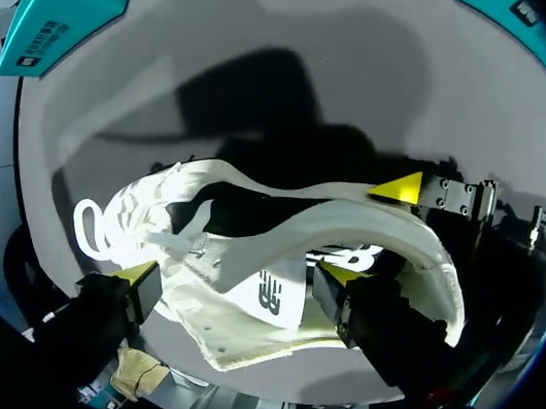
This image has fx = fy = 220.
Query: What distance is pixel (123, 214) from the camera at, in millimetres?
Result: About 156 millimetres.
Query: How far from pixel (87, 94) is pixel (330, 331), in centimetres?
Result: About 38.4 centimetres.
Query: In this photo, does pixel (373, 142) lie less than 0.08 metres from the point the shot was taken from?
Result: Nope.
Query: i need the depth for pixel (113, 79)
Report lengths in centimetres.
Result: About 18.2 centimetres.
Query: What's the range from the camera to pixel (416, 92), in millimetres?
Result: About 135 millimetres.
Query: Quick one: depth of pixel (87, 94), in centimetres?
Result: About 19.6 centimetres.
